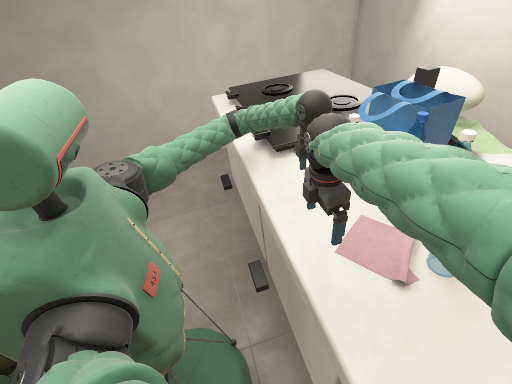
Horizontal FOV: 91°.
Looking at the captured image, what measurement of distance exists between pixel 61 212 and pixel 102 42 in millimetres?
2382

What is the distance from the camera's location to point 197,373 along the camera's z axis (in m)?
1.057

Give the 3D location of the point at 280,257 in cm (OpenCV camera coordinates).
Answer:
(10.3, 27.4, 104.8)

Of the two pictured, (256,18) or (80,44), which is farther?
(256,18)

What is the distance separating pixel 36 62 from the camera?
6.893ft

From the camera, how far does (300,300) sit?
0.887 meters

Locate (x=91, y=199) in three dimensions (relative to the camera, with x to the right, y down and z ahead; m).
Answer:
(-0.288, 0.013, 0.437)

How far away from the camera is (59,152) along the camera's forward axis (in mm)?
318

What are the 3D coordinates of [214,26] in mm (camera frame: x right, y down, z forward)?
(-382, -1522, 2301)

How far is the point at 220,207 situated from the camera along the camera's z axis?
7.243 ft

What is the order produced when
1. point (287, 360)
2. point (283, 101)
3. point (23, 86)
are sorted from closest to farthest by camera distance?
point (23, 86) < point (283, 101) < point (287, 360)

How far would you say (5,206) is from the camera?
0.301 m

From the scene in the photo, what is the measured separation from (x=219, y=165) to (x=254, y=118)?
1948 millimetres

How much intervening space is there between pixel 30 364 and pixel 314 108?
25.11 inches

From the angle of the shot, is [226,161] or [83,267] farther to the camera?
[226,161]

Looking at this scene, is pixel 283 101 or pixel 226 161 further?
pixel 226 161

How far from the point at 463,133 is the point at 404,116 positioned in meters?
0.290

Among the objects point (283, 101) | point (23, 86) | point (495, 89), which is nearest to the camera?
point (23, 86)

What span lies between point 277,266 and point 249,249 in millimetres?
647

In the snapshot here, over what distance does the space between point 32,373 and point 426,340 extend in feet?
2.106

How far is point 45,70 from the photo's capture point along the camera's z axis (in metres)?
2.148

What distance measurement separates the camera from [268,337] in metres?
1.339

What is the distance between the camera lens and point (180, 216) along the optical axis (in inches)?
85.56
